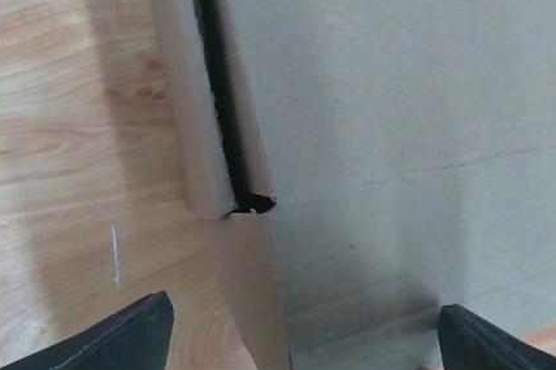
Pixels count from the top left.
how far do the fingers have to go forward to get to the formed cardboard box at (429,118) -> Approximately 0.044 meters
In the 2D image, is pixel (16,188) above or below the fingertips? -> Above
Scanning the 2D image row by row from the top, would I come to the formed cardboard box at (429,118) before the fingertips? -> Yes
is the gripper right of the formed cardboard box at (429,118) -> No
